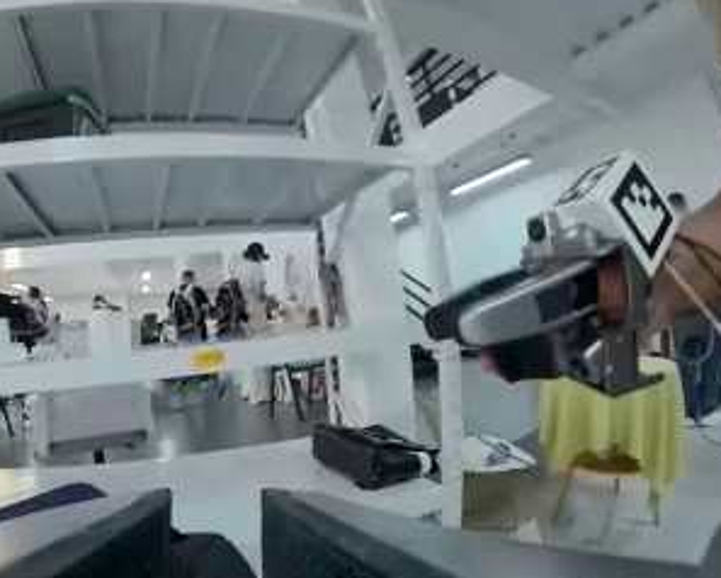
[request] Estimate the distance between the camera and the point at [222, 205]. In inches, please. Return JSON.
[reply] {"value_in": 40.7}
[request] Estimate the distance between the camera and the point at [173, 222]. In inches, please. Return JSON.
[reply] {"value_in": 42.9}
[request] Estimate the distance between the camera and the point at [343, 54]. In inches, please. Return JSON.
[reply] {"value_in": 42.9}
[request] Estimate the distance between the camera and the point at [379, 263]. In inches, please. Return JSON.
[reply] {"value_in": 55.8}
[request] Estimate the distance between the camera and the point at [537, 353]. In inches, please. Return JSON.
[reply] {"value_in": 11.2}
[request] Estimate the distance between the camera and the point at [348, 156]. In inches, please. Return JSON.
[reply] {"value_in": 32.5}
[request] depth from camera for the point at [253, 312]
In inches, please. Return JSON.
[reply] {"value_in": 129.3}
